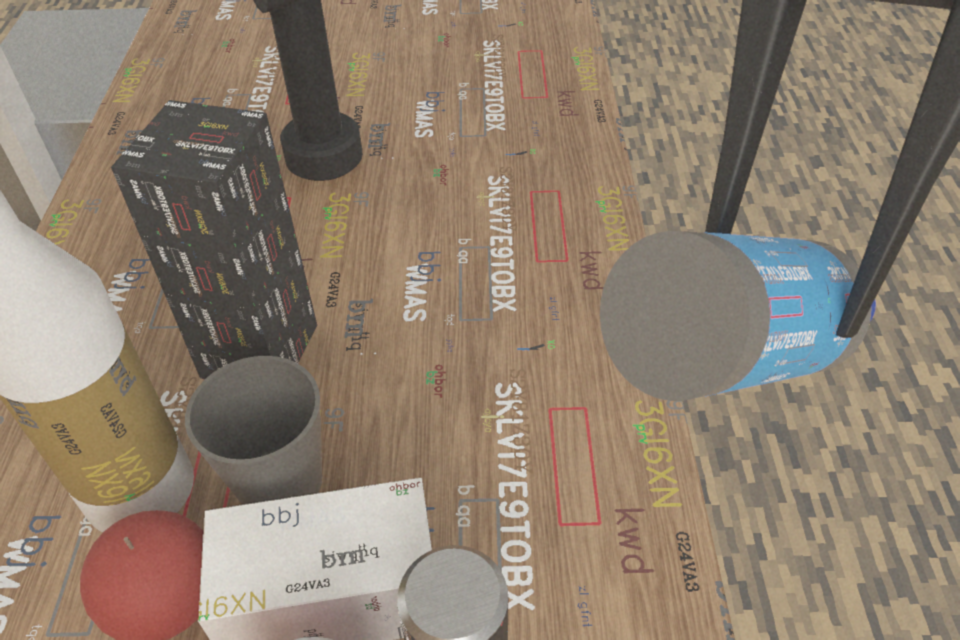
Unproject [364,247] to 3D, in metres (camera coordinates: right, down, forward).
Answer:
(-0.104, -0.065, 0.762)

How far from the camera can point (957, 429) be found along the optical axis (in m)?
1.476

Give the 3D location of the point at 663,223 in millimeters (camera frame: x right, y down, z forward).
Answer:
(403, -212, 1856)

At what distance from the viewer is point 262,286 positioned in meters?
0.584

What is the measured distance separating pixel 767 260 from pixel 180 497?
442mm

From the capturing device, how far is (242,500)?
56.0 centimetres

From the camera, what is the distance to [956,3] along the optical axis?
291 millimetres

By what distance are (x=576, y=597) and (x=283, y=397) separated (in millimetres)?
235

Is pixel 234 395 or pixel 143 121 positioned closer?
pixel 234 395

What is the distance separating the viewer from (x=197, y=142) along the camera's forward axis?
525 millimetres

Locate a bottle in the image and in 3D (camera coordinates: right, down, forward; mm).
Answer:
[725, 312], at (81, -2, 279)

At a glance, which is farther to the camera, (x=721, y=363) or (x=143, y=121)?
(x=143, y=121)

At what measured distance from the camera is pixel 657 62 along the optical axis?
2301 mm

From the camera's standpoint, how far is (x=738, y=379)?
0.289m

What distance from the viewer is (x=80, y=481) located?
0.521 meters

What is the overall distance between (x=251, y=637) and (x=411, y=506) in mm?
116

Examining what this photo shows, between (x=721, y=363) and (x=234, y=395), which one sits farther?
(x=234, y=395)

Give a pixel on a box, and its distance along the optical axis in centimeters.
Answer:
(219, 233), 53.1 centimeters

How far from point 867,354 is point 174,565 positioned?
4.700 ft
